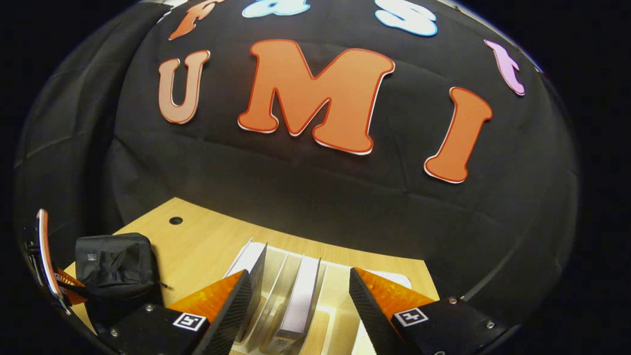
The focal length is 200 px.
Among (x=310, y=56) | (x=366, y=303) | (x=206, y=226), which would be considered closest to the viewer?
(x=366, y=303)

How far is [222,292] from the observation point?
92mm

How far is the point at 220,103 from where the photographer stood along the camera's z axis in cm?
47.7

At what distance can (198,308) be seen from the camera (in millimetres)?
69

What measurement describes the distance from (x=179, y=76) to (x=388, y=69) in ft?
2.093

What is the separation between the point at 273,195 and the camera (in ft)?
1.922

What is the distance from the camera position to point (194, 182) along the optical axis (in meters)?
0.625

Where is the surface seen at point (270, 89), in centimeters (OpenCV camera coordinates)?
(-10.8, -25.7, 43.6)

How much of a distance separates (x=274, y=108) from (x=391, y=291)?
482mm

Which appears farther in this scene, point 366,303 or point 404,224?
point 404,224

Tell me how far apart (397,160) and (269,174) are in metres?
0.354

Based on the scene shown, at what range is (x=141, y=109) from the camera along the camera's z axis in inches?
20.43

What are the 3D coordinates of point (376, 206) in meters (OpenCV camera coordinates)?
(0.177, 0.090, 0.533)

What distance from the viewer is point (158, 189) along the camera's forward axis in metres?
0.683

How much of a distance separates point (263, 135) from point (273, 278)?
402 mm

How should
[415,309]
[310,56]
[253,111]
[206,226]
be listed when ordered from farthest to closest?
1. [206,226]
2. [253,111]
3. [310,56]
4. [415,309]

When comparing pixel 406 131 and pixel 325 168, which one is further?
pixel 325 168

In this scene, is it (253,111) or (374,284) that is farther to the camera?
(253,111)

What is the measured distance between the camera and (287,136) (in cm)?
48.7

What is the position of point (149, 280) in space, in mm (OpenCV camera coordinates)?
(-365, 252, 247)

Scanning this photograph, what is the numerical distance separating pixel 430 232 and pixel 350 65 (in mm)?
596

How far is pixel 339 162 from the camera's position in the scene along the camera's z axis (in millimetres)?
495

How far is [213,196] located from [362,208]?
20.40 inches
